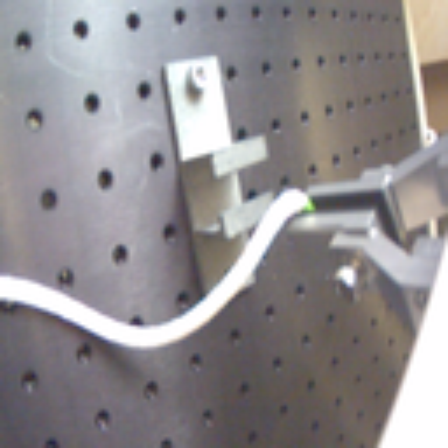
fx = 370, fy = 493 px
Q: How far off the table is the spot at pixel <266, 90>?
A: Around 0 cm
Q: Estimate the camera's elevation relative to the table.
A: Around 14 cm
